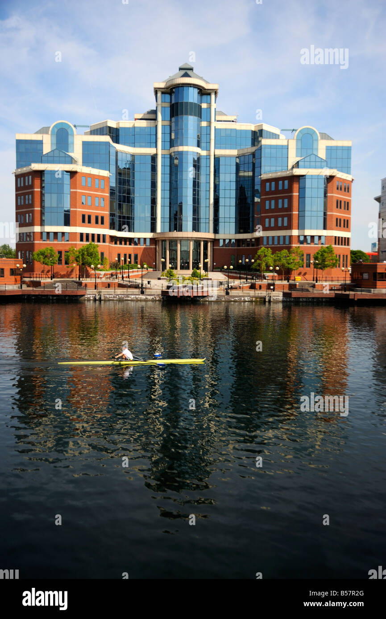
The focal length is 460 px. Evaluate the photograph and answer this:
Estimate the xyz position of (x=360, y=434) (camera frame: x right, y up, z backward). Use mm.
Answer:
(7213, -5381, -19641)

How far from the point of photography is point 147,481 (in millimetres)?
15094

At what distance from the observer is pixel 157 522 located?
12883mm

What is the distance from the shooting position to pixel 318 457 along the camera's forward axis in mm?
17219

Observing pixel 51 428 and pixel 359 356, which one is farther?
pixel 359 356

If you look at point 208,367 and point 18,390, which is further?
point 208,367

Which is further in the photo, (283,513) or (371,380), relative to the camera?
(371,380)

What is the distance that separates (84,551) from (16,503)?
325 cm

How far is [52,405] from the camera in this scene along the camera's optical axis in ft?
75.2

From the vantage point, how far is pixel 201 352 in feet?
120

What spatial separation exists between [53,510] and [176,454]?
5127mm

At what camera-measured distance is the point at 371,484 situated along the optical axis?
1519 centimetres

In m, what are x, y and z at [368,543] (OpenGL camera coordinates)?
(4.67, -6.24, -12.17)

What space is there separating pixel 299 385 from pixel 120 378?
10.9 meters

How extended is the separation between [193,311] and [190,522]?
5627 centimetres

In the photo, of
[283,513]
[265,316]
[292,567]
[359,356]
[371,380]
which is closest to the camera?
[292,567]

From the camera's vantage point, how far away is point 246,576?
36.1ft

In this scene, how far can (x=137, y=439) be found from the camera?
18562mm

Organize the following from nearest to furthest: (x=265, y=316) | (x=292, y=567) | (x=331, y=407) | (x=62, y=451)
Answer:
1. (x=292, y=567)
2. (x=62, y=451)
3. (x=331, y=407)
4. (x=265, y=316)

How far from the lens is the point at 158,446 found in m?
17.8

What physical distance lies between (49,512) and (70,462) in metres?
3.22

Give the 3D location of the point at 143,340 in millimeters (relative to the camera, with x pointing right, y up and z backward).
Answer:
(-4405, -2823, -41000)

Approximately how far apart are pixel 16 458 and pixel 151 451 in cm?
492
